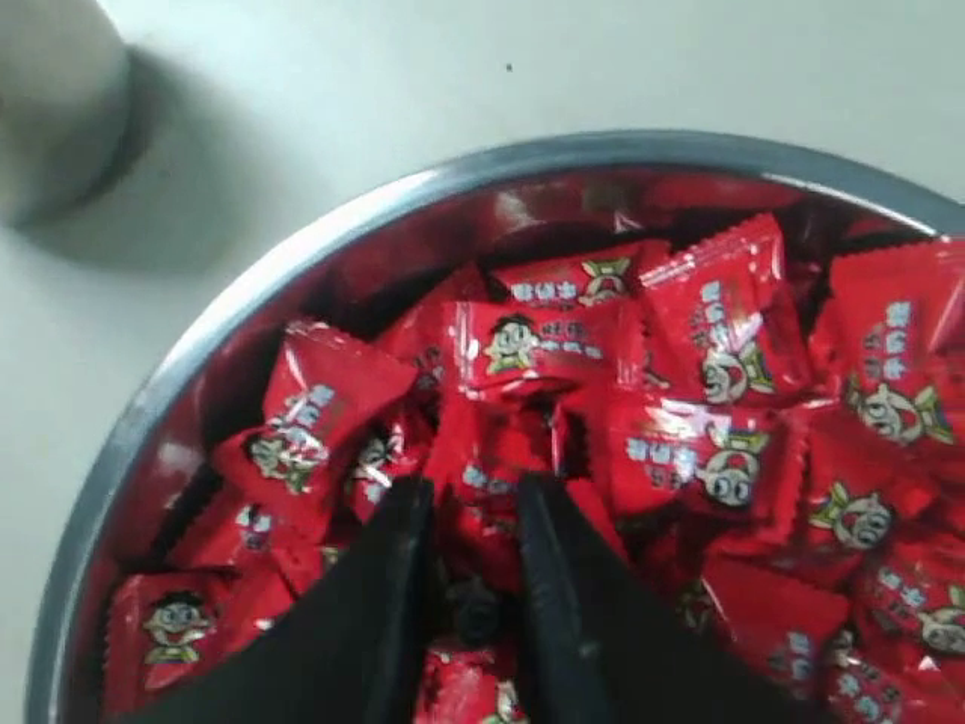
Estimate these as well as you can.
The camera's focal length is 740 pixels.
The left/right displacement of the blurred cup at pixel (52, 89) relative to the tool tip is 9.2 cm left.
Moving straight along its axis, the tool tip reaches the level of the blurred cup at pixel (52, 89) after 7.1 cm.
In the wrist camera frame, the gripper points at the blurred cup at pixel (52, 89) by going up.
